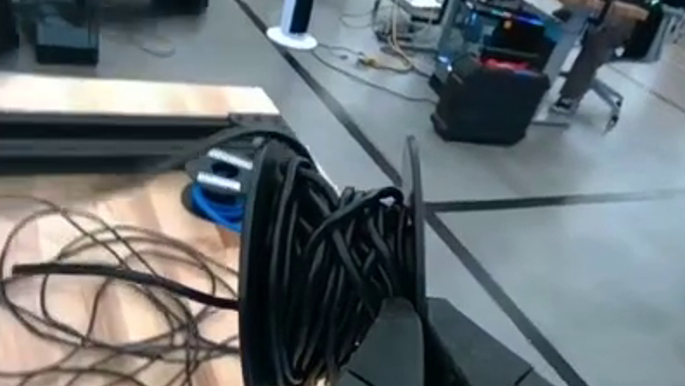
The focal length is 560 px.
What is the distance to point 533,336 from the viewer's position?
1703 mm

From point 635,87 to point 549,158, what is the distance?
218.5 centimetres

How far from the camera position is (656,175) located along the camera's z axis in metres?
3.135

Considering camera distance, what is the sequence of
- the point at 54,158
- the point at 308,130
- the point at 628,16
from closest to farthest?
the point at 54,158 → the point at 308,130 → the point at 628,16

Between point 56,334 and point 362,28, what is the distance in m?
3.790

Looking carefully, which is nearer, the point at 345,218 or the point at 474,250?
the point at 345,218

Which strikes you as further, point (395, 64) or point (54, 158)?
point (395, 64)

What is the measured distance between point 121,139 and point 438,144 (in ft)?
7.492

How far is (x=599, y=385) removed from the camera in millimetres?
1609

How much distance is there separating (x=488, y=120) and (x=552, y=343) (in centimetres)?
139.7

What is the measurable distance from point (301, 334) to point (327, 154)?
7.347ft

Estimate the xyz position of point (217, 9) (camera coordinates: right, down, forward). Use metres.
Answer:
(-0.764, -1.119, 3.528)

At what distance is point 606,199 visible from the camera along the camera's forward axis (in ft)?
8.802

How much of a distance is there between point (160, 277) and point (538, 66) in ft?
9.641

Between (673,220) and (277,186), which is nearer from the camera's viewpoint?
(277,186)

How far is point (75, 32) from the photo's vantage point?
2.348 meters

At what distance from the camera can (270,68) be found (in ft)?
9.764

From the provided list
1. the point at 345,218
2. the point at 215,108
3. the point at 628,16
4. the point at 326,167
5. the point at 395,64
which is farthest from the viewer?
the point at 395,64

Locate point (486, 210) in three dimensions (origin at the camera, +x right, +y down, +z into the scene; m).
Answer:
(0.601, 0.073, 2.298)

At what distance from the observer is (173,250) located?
1.438 ft

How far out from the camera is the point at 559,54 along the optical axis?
9.952 feet

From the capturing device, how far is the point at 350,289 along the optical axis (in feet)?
0.432

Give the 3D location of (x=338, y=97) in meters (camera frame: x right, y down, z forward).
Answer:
(-0.018, -0.481, 2.886)
